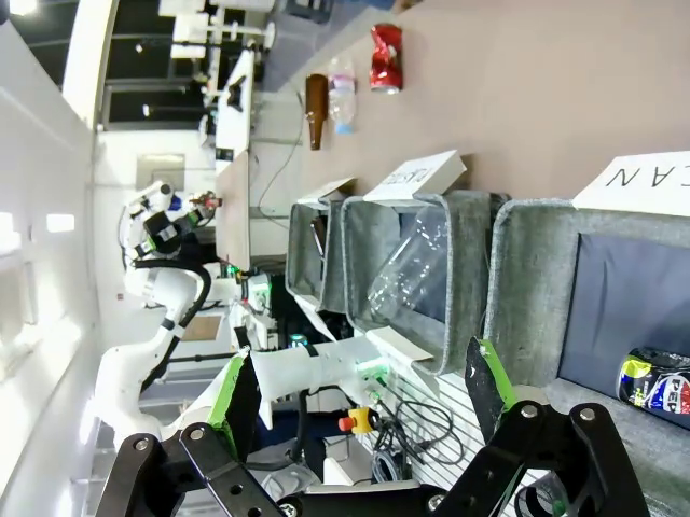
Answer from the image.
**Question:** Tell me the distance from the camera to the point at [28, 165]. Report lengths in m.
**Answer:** ~2.52 metres

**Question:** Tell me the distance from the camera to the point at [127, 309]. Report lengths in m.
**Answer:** ~4.95 metres

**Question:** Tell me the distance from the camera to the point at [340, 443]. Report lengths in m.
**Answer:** ~2.54 metres

